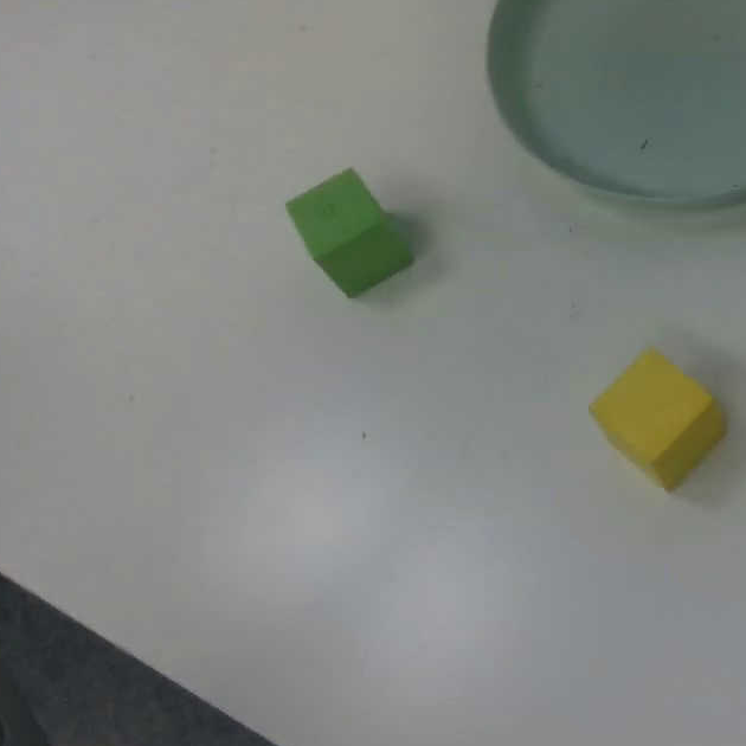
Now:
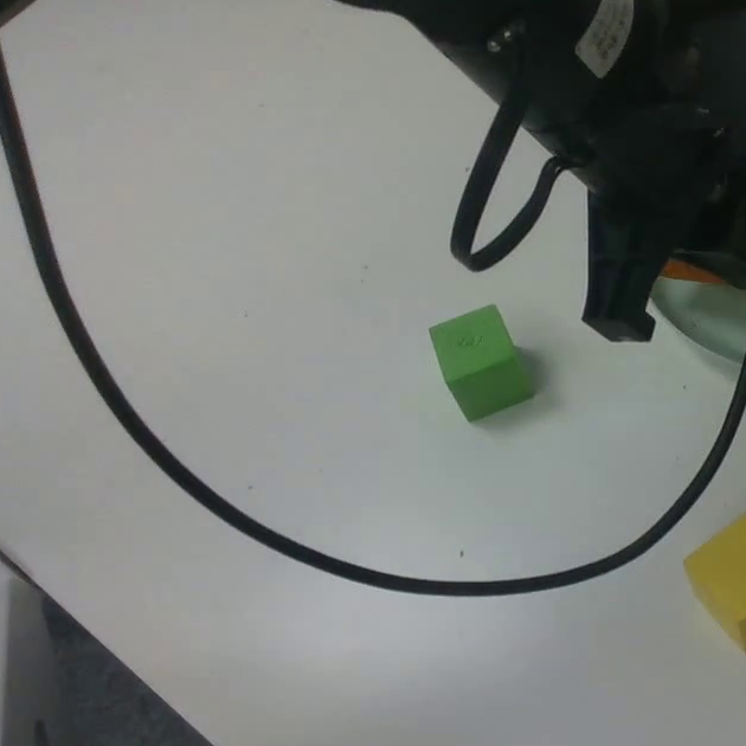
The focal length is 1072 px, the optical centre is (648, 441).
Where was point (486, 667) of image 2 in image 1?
[404, 545]
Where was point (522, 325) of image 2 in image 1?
[389, 188]
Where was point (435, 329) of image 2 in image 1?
[292, 204]
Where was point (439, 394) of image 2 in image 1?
[309, 273]
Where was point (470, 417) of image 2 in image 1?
[349, 293]
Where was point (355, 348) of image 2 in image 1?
[216, 237]
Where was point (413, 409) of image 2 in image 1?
[288, 292]
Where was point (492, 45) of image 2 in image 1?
moved
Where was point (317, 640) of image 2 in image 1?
[227, 544]
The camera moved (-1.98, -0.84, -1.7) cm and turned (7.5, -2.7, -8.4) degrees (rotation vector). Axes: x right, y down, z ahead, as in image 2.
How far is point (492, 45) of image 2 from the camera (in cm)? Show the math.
In image 1: it moved, so can't triangulate
Depth ≈ 33.6 cm
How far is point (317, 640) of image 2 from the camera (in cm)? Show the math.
In image 1: (227, 544)
Lens distortion: small
Corrected for the turn = (227, 544) rotated by (-7.5, 2.7, 8.4) degrees = (257, 625)
Shift in x = 257 − 317 = -60 px
Pixels from centre = 257 − 648 = -391 px
Depth = (focal length × move right − pixels from centre × move ahead) / shift = (1072 × (-1.98) − (-391) × (-1.7)) / (-60) = (-2122.56 − 664.7) / (-60) = -2787.26 / (-60) = 46.5 cm
